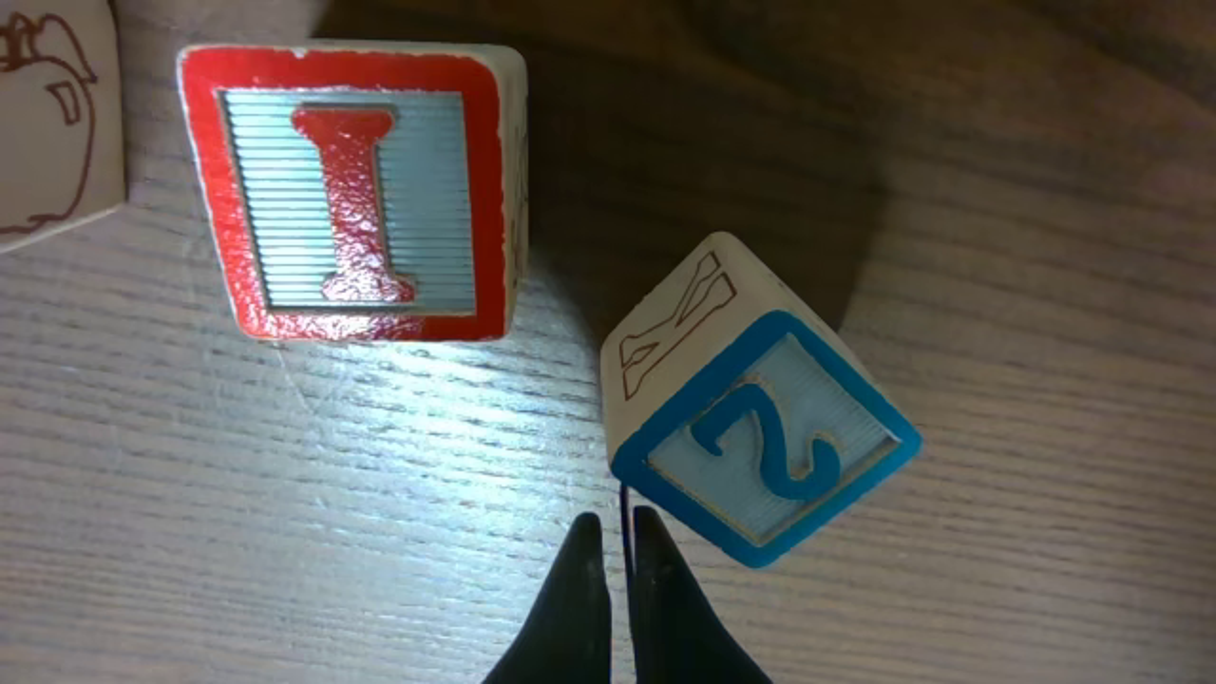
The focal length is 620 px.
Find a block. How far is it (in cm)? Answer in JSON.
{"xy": [757, 430], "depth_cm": 7.6}
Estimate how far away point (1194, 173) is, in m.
0.09
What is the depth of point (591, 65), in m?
0.08
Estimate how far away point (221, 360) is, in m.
0.10
